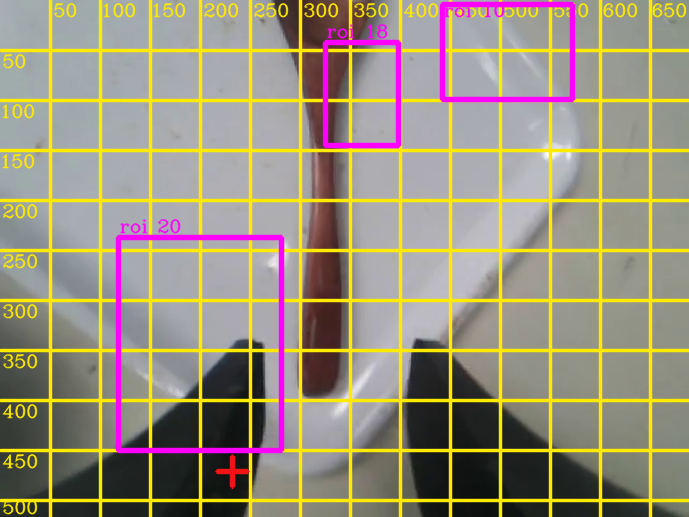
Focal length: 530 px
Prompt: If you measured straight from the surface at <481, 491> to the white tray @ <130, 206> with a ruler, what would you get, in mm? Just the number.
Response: 143

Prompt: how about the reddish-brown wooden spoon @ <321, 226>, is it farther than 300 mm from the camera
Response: No.

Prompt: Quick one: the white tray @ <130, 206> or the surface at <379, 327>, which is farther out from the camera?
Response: surface at <379, 327>

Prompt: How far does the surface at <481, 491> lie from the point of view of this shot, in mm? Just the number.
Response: 68

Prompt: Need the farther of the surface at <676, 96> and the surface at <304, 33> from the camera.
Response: surface at <676, 96>

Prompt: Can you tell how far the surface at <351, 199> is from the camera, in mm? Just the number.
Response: 200

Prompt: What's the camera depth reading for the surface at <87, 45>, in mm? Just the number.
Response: 167

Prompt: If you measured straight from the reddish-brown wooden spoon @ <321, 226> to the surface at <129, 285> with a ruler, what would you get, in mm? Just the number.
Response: 67

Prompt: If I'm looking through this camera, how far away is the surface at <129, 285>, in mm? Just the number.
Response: 174

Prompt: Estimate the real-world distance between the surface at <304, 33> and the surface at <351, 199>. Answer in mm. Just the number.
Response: 61

